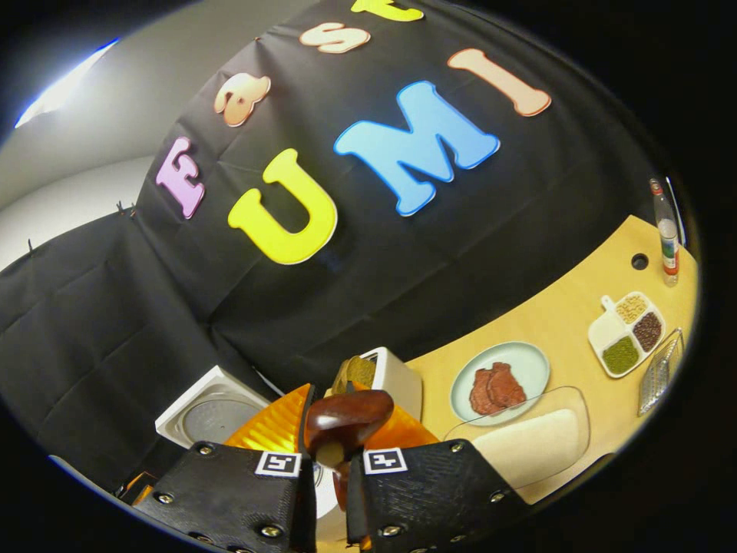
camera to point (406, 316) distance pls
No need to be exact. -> 0.69 m
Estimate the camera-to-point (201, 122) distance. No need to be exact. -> 0.56 m
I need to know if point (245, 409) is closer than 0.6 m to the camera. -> yes
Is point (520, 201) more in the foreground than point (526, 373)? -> no
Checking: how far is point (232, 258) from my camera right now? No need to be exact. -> 0.72 m
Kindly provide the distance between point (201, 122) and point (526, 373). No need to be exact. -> 1.25 m
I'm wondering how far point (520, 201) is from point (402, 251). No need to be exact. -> 0.35 m
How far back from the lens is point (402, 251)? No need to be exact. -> 0.62 m
